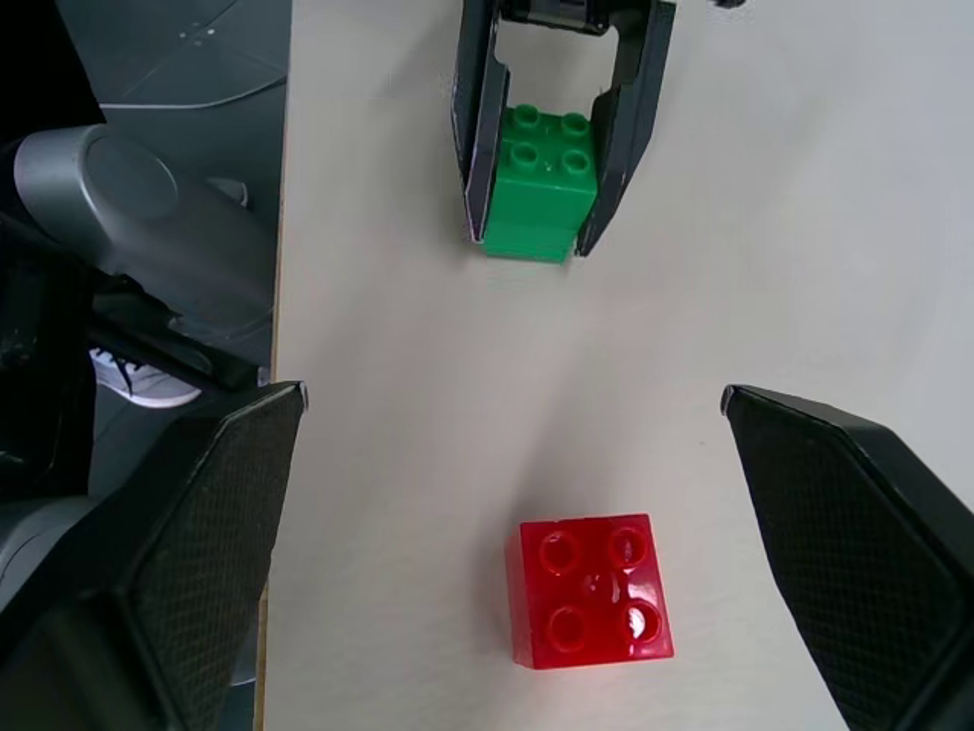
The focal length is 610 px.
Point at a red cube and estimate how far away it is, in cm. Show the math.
Location: (592, 591)
Edge pixels: (584, 519), (594, 665)
Size in pixels = sqrt((594 - 584)^2 + (665 - 519)^2) = 146 px
True size ≈ 3.0 cm
Distance from the camera = focal length * true size / size in pixels = 610 * 3.0 / 146 = 12.5 cm
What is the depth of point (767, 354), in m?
0.192
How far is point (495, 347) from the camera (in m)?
0.188
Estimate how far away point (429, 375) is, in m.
0.183
